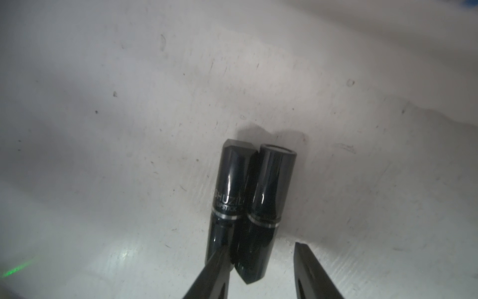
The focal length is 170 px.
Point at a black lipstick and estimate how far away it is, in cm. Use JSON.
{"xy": [276, 157], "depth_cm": 8.8}
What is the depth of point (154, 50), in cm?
10.4
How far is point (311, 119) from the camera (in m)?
0.096
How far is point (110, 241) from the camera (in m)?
0.136
